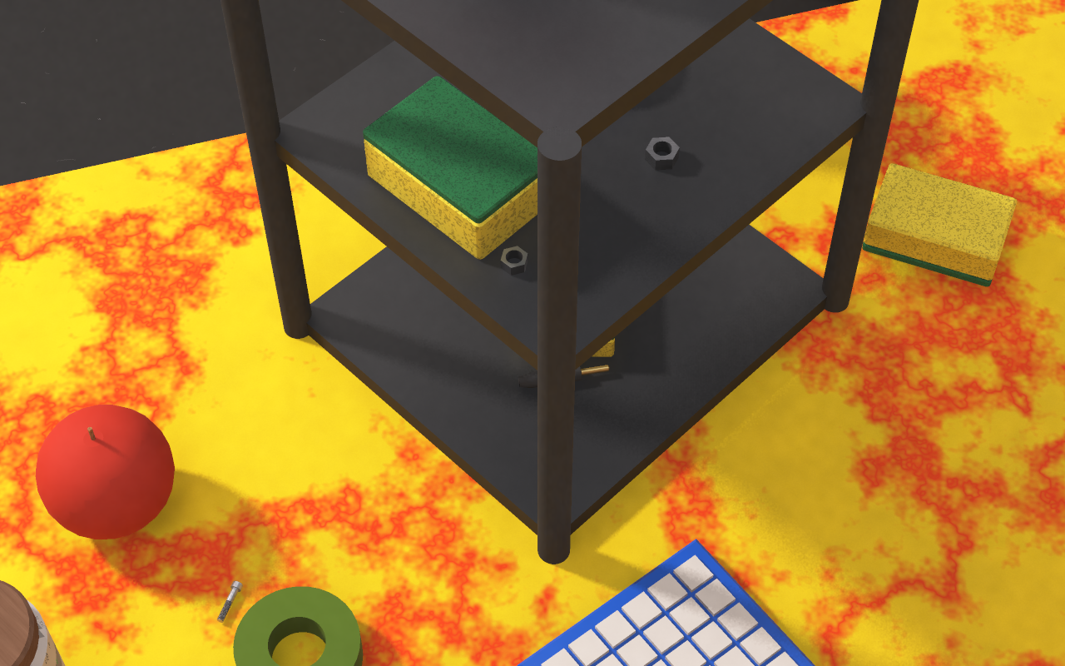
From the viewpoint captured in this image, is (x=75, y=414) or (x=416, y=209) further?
(x=75, y=414)

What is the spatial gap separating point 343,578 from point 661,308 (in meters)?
0.26

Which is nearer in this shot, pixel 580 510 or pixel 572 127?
pixel 572 127

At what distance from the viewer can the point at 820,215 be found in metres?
1.21

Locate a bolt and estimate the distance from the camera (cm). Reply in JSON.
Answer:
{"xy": [230, 600], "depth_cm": 104.2}

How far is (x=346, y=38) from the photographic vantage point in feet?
7.28

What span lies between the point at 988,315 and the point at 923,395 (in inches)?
3.05

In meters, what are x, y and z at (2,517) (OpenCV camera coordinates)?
(-0.312, 0.109, 1.080)

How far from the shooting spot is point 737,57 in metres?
1.04

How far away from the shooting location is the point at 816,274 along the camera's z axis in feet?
3.83

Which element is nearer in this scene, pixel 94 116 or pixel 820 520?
pixel 820 520

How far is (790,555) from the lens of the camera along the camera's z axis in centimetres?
106.4

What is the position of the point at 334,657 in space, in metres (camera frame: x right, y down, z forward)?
(-0.109, 0.178, 1.006)

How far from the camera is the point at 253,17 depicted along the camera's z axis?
3.054 feet

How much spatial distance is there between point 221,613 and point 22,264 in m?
0.30

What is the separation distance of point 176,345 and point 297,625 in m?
0.22

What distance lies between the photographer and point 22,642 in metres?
0.93

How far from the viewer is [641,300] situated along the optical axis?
942 millimetres
